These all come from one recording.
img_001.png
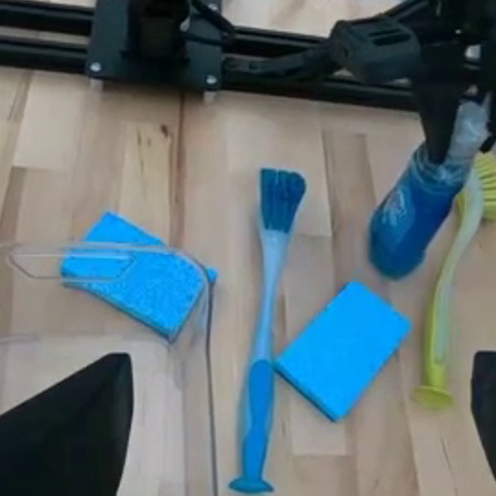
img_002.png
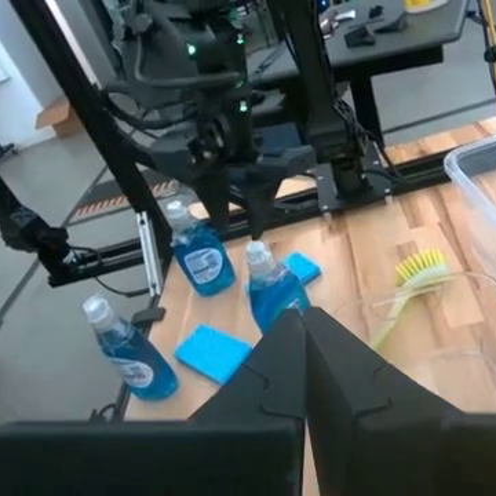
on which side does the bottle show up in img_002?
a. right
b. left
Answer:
b.
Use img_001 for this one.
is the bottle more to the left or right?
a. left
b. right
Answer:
b.
